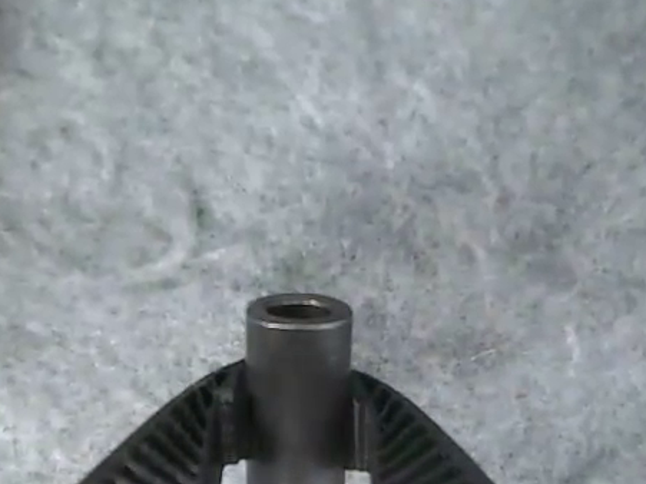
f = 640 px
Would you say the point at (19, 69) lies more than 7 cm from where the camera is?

Yes.

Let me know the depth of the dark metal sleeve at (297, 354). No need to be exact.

The range from the camera to the dark metal sleeve at (297, 354) is 11 cm.

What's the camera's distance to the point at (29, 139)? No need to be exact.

The camera is separated from the point at (29, 139) by 13 cm.

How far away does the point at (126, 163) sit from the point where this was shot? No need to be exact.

The range from the camera to the point at (126, 163) is 13 cm.

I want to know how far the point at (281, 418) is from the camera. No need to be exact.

The point at (281, 418) has a depth from the camera of 11 cm.

